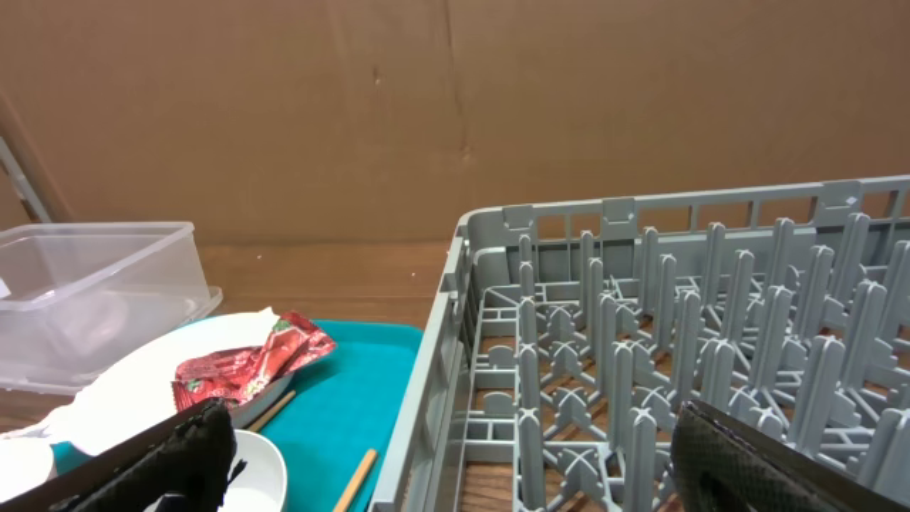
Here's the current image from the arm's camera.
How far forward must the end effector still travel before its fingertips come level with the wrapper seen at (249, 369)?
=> About 8.7 inches
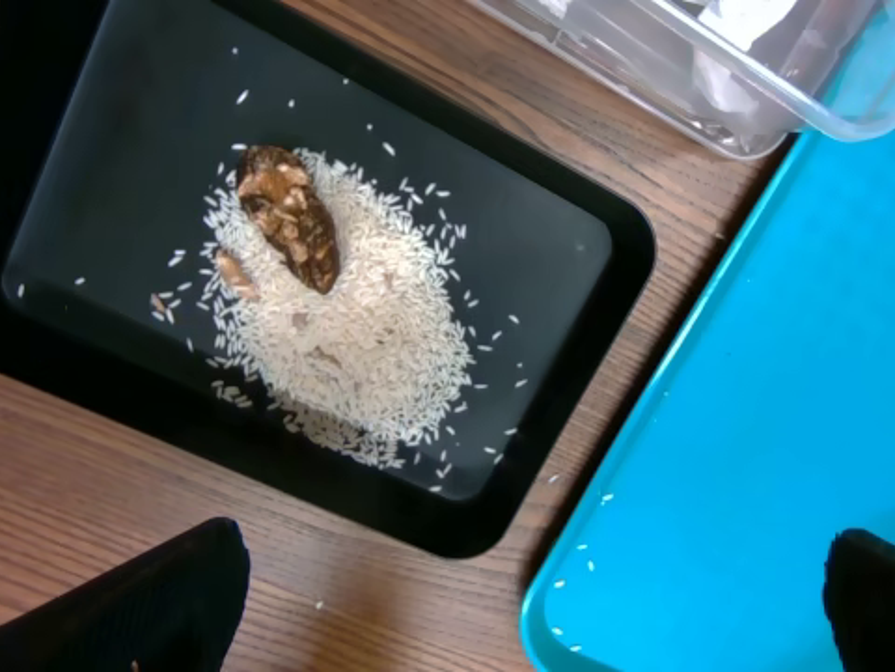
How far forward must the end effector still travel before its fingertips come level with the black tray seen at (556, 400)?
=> About 7.6 inches
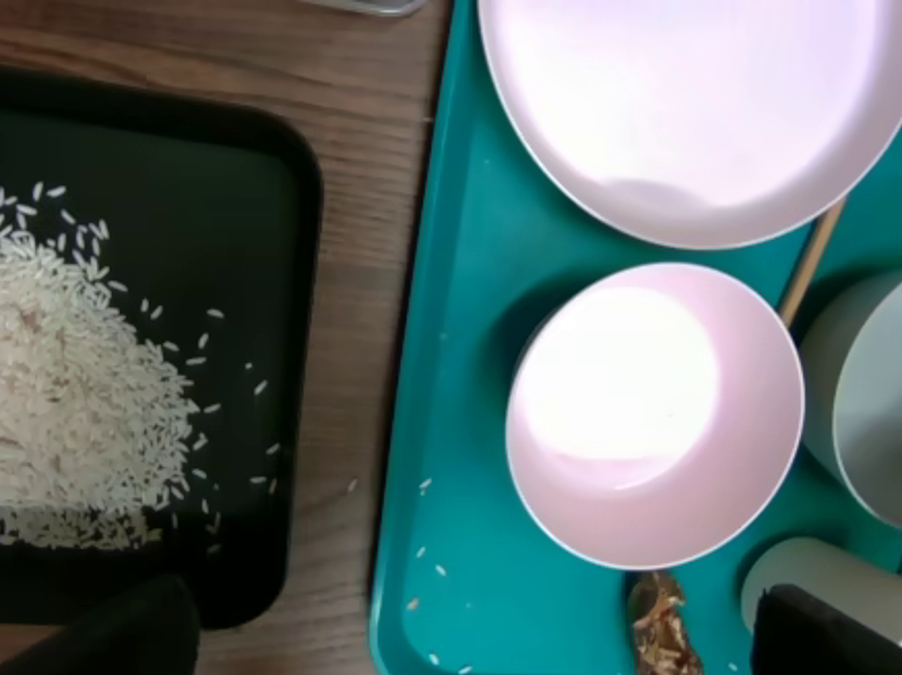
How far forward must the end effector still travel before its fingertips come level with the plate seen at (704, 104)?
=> About 8.9 inches
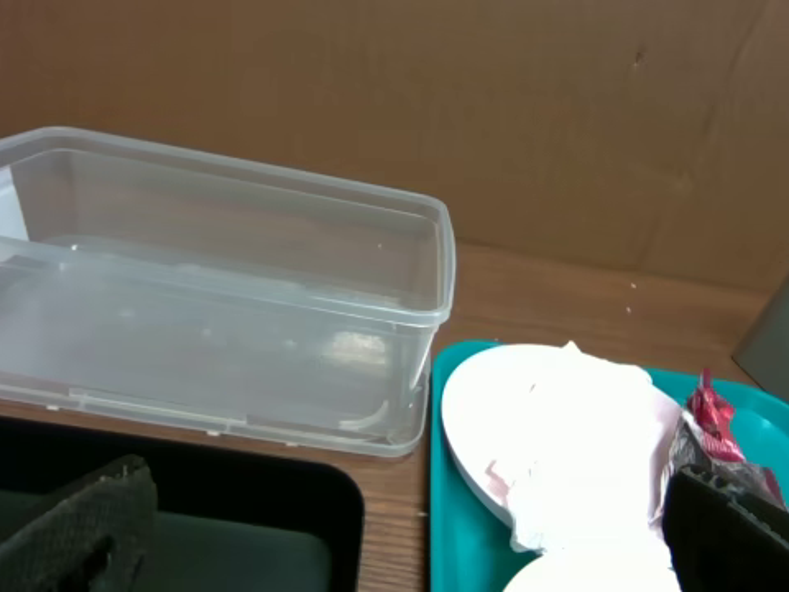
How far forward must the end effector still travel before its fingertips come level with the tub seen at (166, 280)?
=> About 6.5 inches
